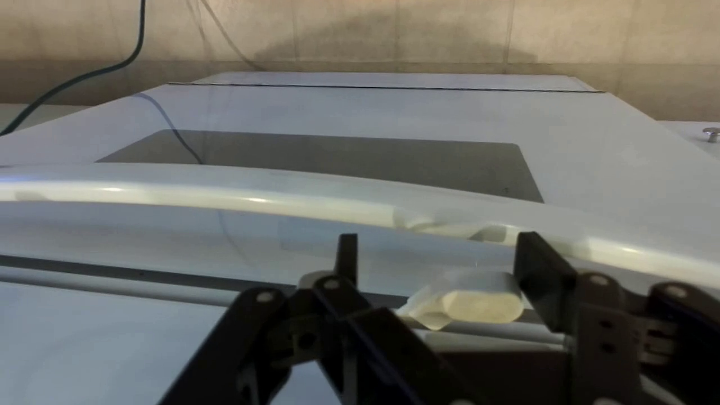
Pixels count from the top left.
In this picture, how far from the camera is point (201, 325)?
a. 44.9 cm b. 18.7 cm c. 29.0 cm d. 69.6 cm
b. 18.7 cm

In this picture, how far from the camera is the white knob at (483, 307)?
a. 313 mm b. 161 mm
b. 161 mm

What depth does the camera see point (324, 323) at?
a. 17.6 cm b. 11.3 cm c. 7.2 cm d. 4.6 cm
b. 11.3 cm

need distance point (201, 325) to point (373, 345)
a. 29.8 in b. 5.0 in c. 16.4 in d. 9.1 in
b. 5.0 in

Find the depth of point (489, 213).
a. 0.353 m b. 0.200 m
b. 0.200 m

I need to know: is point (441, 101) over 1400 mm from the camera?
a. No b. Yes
a. No

